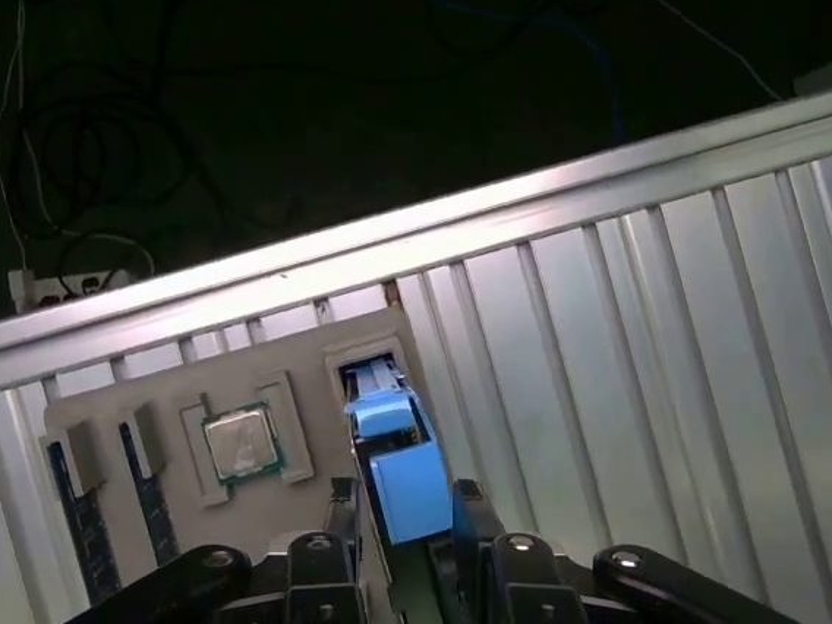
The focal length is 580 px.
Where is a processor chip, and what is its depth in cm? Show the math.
Position in the image: (240, 440)
Edge pixels: (233, 412), (251, 475)
Apparent size = √((251 - 233)² + (475 - 412)²) = 66 px
Actual size ≈ 3.5 cm
Distance = focal length · actual size / apparent size = 580 · 3.5 / 66 = 30.8 cm
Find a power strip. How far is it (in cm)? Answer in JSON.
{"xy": [32, 293], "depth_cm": 113.2}
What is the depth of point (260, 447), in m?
0.306
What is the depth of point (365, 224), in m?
0.329
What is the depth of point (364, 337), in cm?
31.7
